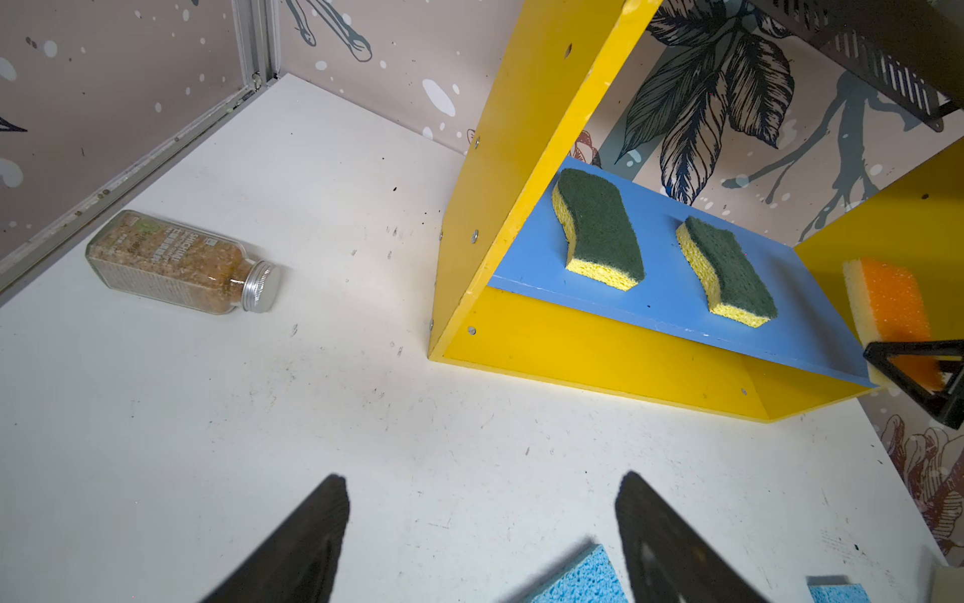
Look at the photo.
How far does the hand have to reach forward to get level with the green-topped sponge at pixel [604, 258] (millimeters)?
~195 mm
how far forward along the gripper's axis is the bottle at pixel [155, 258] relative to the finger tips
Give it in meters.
~0.183 m
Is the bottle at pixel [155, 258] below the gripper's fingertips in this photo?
No
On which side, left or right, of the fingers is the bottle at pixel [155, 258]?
Left
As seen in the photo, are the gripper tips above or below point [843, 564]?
Above
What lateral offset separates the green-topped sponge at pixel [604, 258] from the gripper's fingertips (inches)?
4.1 in to the right
